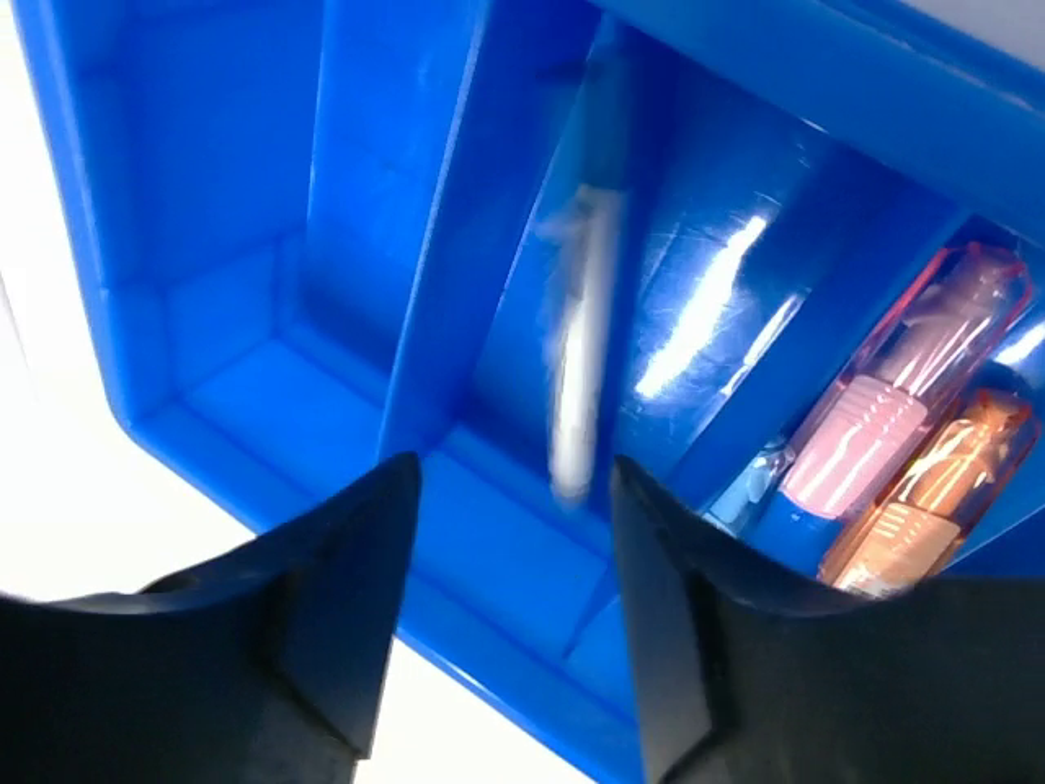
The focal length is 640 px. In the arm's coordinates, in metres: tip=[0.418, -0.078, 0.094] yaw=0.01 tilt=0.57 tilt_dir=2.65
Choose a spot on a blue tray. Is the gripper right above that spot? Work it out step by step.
Blue tray: at (266, 159)
Where the gripper would land: (629, 338)
Gap right in the image ≈ -0.116 m
Gap up in the image ≈ 0.045 m
Image right, in the arm's axes = (cos(yaw), sin(yaw)) = (cos(0.01), sin(0.01)) = (1.000, 0.010)
Image up, in the arm's axes = (-sin(yaw), cos(yaw)) = (-0.010, 1.000)
Move = gap right × image right + gap up × image up = -0.116 × (1.000, 0.010) + 0.045 × (-0.010, 1.000) = (-0.116, 0.044) m
Target = tip + move = (0.418, -0.078) + (-0.116, 0.044) = (0.302, -0.034) m
Distance to move = √((-0.116)² + 0.044²) = 0.124 m
Lined up (within 0.02 m)? 0.124 ≥ 0.02, so no
